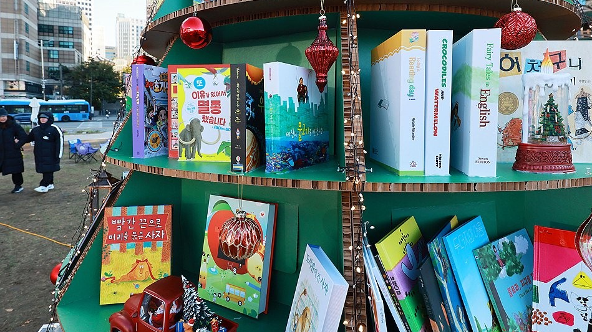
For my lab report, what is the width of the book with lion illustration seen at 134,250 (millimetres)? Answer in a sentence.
Width-wise, the book with lion illustration seen at 134,250 comes in at 172 mm.
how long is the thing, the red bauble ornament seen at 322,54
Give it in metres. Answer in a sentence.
At full length, the red bauble ornament seen at 322,54 measures close to 0.138 m.
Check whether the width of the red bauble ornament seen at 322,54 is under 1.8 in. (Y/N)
N.
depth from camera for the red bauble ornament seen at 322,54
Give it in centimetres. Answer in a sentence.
The red bauble ornament seen at 322,54 appears at a camera distance of 75.4 cm.
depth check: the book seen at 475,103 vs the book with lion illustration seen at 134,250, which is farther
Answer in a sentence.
Between the book seen at 475,103 and the book with lion illustration seen at 134,250, the object deeper in the scene is the book with lion illustration.
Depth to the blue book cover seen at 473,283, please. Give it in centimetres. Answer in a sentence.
The camera is separated from the blue book cover seen at 473,283 by 83.2 cm.
